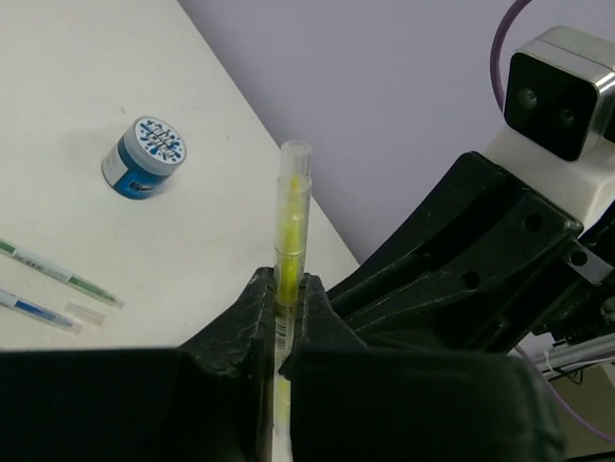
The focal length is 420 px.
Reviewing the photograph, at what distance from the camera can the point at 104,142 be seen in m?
0.473

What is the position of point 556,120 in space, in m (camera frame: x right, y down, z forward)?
(0.100, -0.044, 0.167)

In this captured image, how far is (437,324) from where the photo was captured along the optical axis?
6.93 inches

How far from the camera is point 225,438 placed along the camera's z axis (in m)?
0.059

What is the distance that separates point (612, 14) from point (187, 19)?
2.171 ft

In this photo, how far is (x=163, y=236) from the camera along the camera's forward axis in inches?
18.58

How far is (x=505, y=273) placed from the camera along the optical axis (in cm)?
16.0

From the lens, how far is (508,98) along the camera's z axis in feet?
0.594

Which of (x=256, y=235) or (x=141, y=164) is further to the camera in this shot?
(x=256, y=235)

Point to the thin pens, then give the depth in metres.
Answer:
[41,264], 0.353 metres

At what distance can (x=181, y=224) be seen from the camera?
501mm

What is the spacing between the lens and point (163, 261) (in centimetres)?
45.4

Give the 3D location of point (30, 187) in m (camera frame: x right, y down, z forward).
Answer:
(-0.257, -0.040, 0.382)

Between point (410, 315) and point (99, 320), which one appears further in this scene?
point (99, 320)

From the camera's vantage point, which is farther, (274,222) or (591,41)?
(274,222)

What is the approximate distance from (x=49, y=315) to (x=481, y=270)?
337 mm

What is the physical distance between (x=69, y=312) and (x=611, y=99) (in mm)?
393

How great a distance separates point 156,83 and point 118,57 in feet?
0.188
